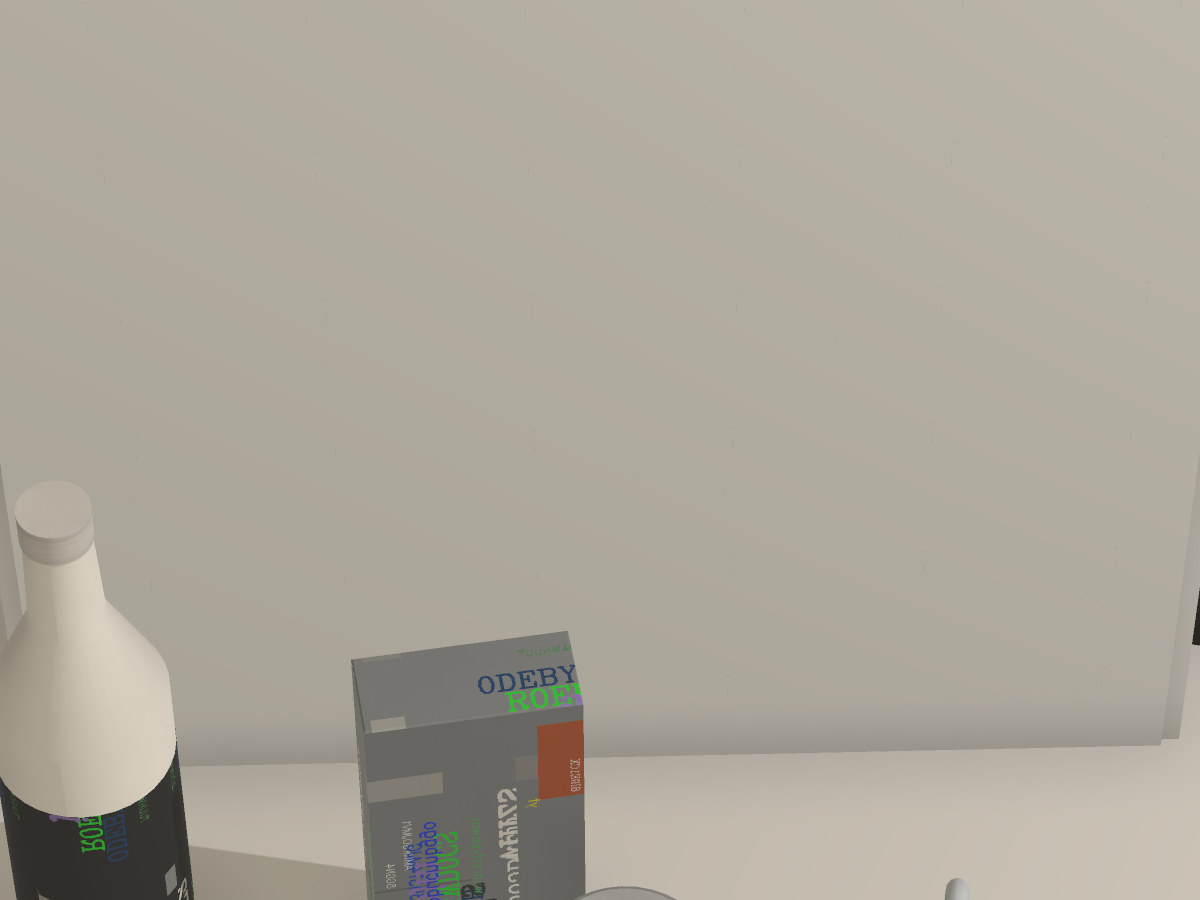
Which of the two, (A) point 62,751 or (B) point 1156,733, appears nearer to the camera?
(A) point 62,751

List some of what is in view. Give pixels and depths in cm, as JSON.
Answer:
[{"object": "bottle", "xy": [85, 727], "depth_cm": 198.1}]

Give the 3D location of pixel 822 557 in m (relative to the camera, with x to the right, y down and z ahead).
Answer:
(0.096, 0.047, 2.120)

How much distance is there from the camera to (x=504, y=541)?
2107 millimetres

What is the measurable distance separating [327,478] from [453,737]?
138 millimetres

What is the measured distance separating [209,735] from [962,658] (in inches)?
13.39

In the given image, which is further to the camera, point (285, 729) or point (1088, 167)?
point (285, 729)

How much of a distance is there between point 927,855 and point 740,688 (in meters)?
0.112

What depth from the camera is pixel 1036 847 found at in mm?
2188

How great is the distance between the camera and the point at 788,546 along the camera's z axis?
2.114 meters

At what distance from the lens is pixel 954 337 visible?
6.614 feet

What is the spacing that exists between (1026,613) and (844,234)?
0.259 metres

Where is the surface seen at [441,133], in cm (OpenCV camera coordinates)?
(-6.2, -12.4, 192.0)

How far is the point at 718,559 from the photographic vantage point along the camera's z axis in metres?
2.120

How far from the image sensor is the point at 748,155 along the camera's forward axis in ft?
6.342

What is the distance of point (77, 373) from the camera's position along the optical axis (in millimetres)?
2020

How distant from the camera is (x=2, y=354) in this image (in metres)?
2.010
